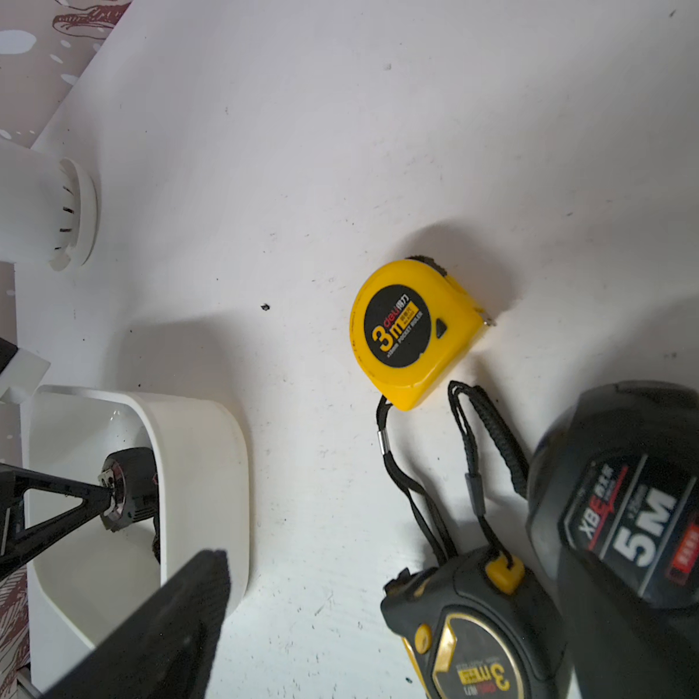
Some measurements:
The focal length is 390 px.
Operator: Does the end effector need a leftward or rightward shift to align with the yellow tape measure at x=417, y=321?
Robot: right
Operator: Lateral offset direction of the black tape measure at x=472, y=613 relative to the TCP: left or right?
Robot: right
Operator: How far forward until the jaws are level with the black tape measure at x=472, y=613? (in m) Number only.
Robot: 0.03
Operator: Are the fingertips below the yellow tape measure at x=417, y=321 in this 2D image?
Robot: yes
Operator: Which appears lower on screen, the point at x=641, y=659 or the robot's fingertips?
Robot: the point at x=641, y=659
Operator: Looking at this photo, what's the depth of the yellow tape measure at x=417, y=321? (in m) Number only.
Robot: 0.17
